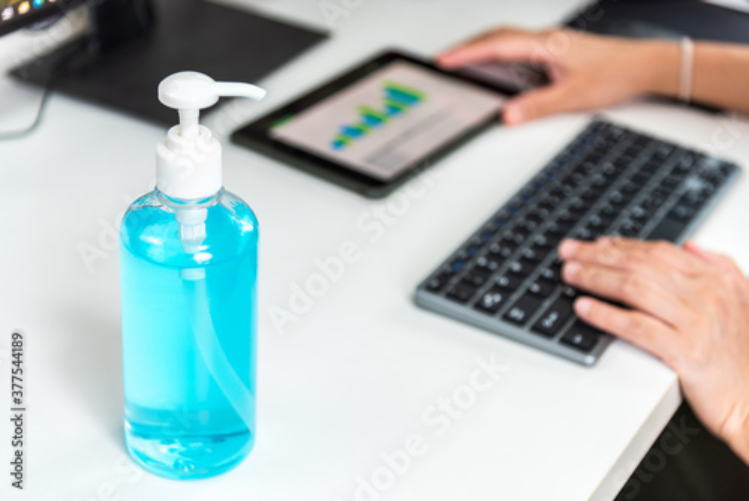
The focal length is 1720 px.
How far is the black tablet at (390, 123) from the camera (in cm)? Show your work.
Endpoints: (232, 140), (513, 92)
Real span ≈ 21.1 cm
Span in pixels = √((513 - 232)² + (140 - 92)²) = 285 px
Depth = focal length · real span / span in pixels = 1720 · 21.1 / 285 = 127.3 cm
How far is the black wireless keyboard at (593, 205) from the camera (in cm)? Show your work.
Endpoints: (415, 300), (738, 169)
Real span ≈ 23.6 cm
Span in pixels = √((738 - 415)² + (300 - 169)²) = 349 px
Depth = focal length · real span / span in pixels = 1720 · 23.6 / 349 = 116.3 cm
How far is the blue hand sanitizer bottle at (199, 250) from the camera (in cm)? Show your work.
Endpoints: (194, 71), (183, 480)
Real span ≈ 21.6 cm
Span in pixels = √((194 - 183)² + (480 - 71)²) = 409 px
Depth = focal length · real span / span in pixels = 1720 · 21.6 / 409 = 90.8 cm
